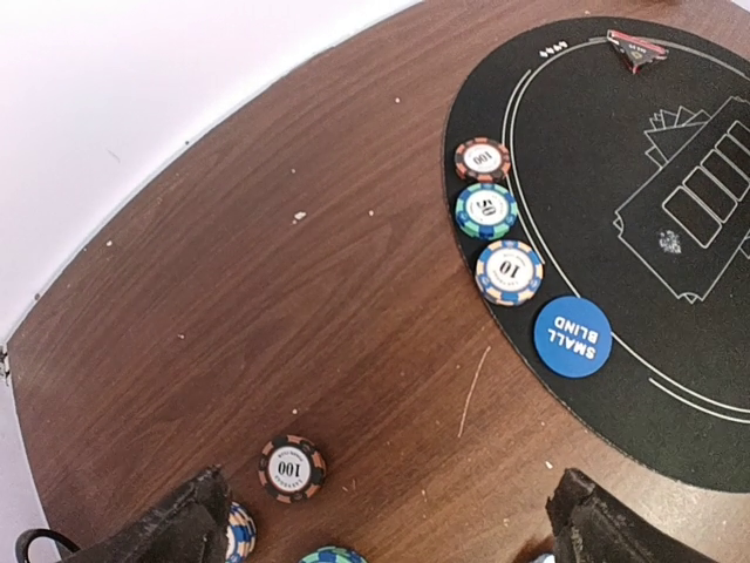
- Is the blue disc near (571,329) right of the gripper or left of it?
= right
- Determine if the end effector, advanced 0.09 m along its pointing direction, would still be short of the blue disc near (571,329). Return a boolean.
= True
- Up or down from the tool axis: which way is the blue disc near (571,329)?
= Down
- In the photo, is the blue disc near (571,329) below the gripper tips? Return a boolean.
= False
